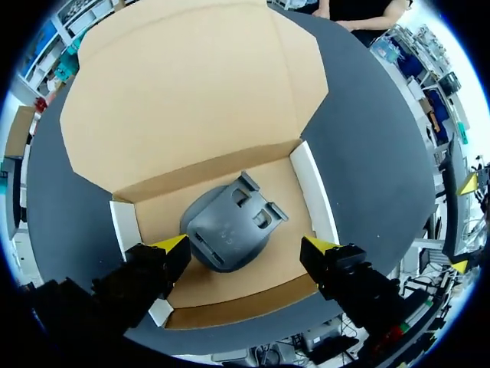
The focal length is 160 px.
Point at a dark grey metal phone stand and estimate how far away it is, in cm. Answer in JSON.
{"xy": [228, 224], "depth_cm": 13.5}
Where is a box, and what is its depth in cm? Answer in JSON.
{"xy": [213, 103], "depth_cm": 10.8}
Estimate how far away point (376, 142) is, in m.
0.19
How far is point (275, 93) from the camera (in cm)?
11.6
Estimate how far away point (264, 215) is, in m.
0.14
